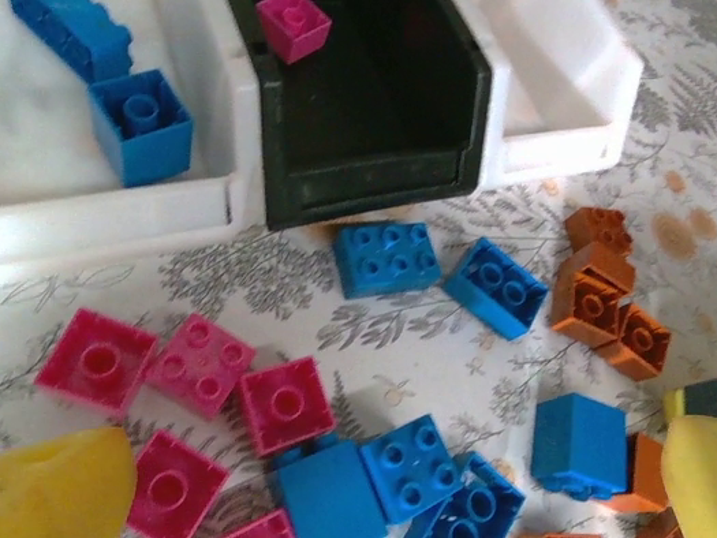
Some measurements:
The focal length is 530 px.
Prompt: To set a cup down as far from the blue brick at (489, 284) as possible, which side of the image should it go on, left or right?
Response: left

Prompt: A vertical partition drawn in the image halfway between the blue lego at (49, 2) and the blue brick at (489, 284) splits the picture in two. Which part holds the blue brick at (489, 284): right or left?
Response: right

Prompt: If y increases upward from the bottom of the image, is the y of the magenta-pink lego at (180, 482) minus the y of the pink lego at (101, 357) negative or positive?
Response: negative

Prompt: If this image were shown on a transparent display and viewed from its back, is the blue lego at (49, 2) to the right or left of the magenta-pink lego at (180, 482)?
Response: right

